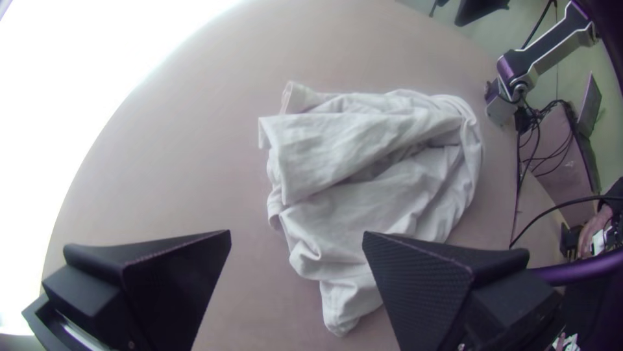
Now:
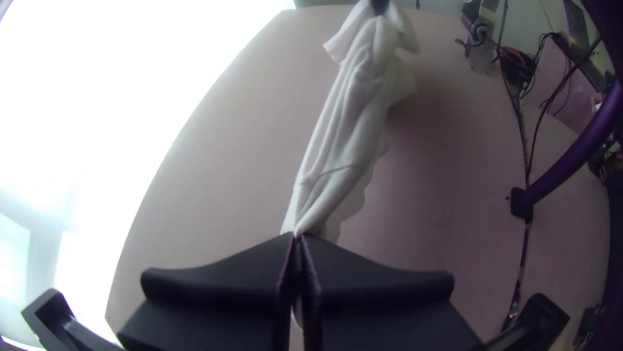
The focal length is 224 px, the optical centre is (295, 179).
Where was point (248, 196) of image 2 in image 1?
[195, 212]
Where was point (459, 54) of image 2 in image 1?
[479, 94]
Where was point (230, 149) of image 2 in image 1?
[181, 137]
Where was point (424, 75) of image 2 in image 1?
hidden
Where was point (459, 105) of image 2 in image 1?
hidden
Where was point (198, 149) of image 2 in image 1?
[145, 126]
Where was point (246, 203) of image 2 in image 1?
[191, 221]
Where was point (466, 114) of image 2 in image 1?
hidden
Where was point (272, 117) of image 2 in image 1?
[244, 107]
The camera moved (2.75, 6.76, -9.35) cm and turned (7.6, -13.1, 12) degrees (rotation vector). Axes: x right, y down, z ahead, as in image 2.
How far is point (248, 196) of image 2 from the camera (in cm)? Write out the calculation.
Same point in image 1: (195, 212)
Lens distortion: too large to triangulate
Depth: about 36.6 cm
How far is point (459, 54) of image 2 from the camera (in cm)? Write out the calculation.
Same point in image 1: (479, 94)
Lens distortion: too large to triangulate
Depth: about 36.1 cm
